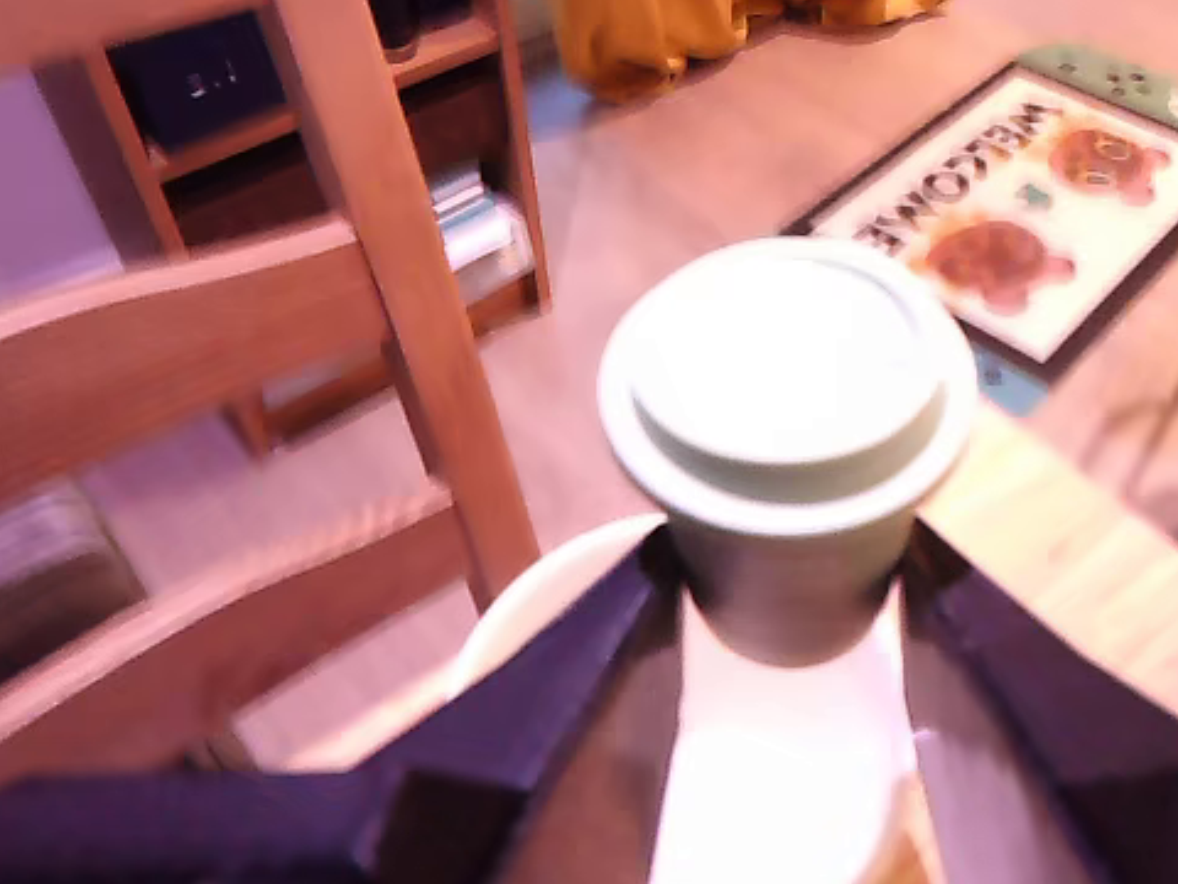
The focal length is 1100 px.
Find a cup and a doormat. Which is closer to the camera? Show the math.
Cup: at (791, 391), depth ≈ 10.1 cm
Doormat: at (1054, 190), depth ≈ 165.6 cm
Comparison: 10.1 < 165.6
Answer: cup
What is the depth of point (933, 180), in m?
1.667
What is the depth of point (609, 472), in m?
1.256
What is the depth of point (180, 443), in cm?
127.7
